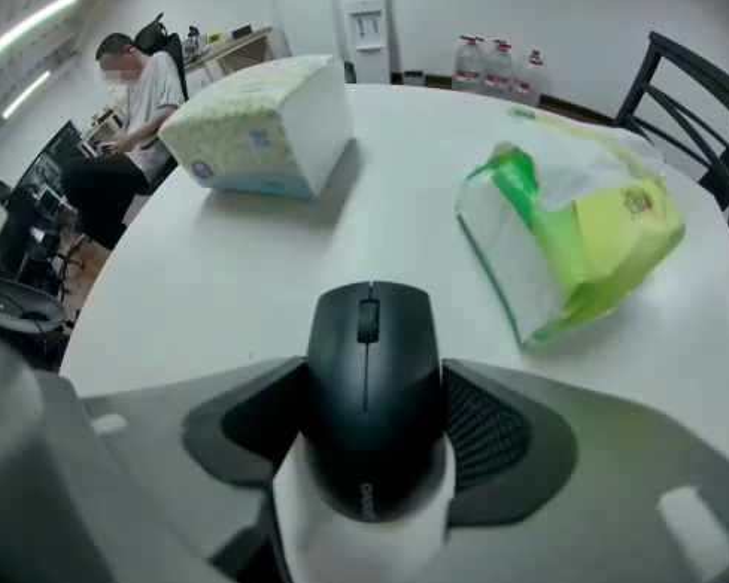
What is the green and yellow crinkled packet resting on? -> The white table
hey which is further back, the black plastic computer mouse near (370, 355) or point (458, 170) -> point (458, 170)
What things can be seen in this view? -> A computer mouse between gripper jaws, two soft packs on a white round table, a seated person, a chair, and some large clear bottles by the wall.
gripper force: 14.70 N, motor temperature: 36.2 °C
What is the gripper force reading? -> 14.70 N
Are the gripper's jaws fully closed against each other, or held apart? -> Held apart, around an object
